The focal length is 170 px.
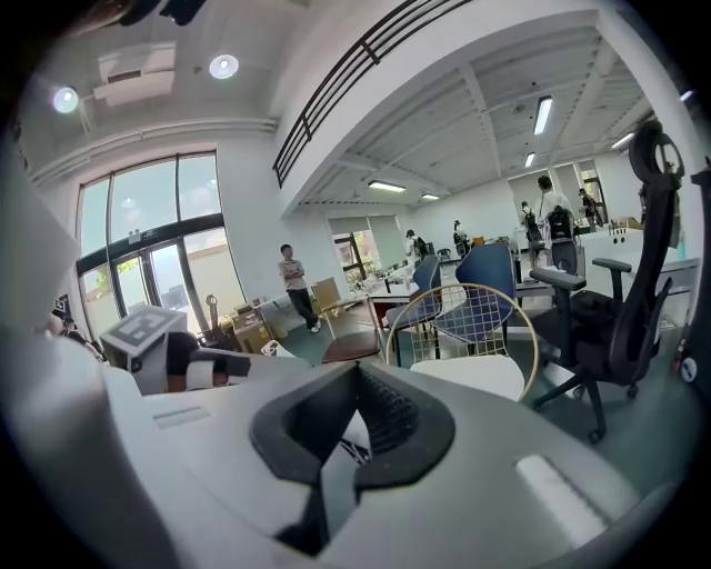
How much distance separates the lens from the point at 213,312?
2.003 m

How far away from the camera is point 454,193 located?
4663mm

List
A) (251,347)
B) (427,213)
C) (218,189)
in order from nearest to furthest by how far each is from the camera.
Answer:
(251,347), (218,189), (427,213)

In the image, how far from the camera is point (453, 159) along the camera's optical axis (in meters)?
2.919

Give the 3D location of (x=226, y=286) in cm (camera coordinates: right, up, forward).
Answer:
(-253.9, -10.8, 272.2)

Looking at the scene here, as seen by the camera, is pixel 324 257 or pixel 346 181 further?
pixel 324 257

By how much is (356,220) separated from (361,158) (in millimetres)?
2497

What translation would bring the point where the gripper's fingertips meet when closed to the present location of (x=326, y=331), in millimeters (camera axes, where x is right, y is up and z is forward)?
(-515, -761, 2469)

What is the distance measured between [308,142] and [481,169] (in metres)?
4.298

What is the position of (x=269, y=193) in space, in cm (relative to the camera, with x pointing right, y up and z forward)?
(-190.9, 184.7, 310.5)

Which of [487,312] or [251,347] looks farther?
[251,347]

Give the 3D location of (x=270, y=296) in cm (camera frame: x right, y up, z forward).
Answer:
(-174.3, -30.9, 308.0)

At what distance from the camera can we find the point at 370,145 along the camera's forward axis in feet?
6.855

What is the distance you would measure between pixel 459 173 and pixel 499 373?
5074 millimetres

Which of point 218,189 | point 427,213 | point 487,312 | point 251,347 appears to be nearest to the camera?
point 487,312

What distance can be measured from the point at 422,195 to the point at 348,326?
171.53 inches

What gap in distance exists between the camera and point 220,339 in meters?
2.018

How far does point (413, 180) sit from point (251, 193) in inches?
141.41

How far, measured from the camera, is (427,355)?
4.673 ft

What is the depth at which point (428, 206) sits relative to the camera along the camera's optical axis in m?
5.319

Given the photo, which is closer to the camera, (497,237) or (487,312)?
(487,312)

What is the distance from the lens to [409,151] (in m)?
2.253

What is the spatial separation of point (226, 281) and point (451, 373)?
3642mm

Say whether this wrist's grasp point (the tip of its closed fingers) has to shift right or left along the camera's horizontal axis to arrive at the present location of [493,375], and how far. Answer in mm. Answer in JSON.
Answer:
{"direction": "right", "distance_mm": 446}

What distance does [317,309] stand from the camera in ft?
11.445

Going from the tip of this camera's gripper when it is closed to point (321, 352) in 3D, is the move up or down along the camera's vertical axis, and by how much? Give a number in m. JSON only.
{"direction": "down", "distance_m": 0.855}

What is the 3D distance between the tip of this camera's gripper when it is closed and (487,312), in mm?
1100
